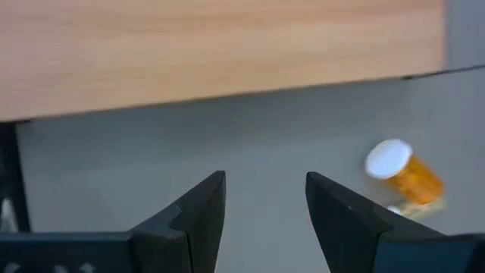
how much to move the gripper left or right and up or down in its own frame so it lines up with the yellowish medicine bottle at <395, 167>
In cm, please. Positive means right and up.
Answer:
(+13.6, -5.2)
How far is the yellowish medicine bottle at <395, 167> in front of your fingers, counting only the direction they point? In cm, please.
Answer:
11.8
